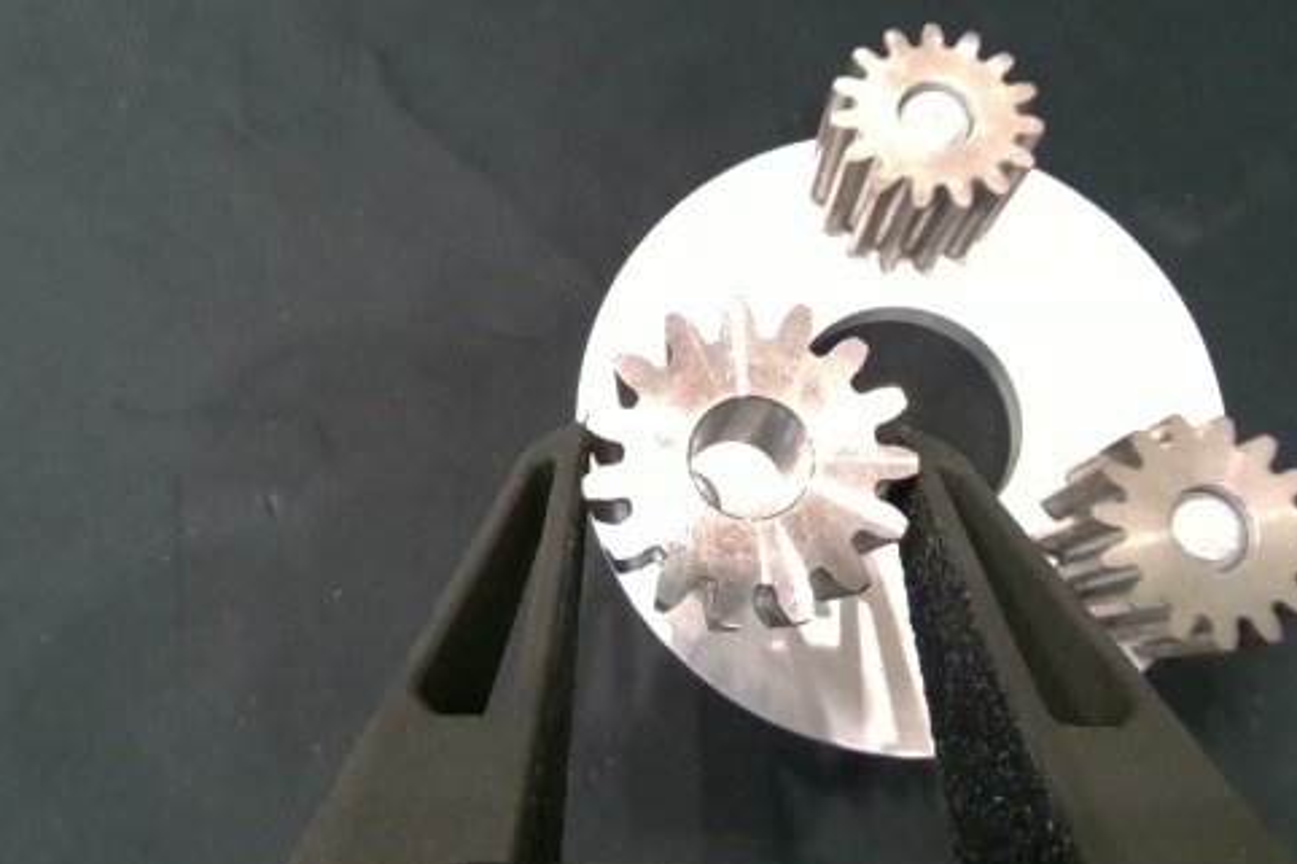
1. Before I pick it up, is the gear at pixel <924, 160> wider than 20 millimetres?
Yes.
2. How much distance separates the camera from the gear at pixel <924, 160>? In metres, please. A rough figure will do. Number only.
0.17
